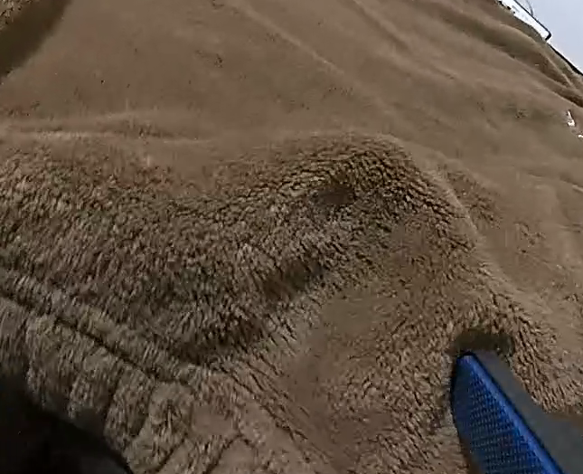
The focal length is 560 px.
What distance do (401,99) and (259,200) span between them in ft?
0.54

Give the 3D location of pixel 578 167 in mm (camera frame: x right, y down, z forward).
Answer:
(173, -37, 302)

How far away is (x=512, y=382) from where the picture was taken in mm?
96

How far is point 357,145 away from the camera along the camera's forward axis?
0.12 m

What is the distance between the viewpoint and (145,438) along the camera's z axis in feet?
0.31

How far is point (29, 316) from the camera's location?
9.7cm

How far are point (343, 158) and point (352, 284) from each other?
27 millimetres

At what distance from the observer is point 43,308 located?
9.7 cm

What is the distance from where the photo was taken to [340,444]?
9.8cm

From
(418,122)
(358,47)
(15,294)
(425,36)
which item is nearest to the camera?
(15,294)

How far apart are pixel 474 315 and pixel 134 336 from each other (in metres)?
0.07

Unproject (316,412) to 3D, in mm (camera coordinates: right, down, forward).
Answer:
(5, 32, 100)

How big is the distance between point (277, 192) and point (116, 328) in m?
0.04

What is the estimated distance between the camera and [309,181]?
11.6cm

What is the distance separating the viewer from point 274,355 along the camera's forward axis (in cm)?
10.3

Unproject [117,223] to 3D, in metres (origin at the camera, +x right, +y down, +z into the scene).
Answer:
(-0.033, -0.002, 0.103)

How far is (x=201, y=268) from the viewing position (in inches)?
4.07

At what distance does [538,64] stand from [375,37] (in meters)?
0.24

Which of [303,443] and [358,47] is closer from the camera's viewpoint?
[303,443]

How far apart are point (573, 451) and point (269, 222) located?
7.1cm

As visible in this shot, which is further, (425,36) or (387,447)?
(425,36)

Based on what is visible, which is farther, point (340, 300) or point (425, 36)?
point (425, 36)

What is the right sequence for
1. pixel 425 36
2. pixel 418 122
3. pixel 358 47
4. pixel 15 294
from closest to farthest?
pixel 15 294, pixel 418 122, pixel 358 47, pixel 425 36
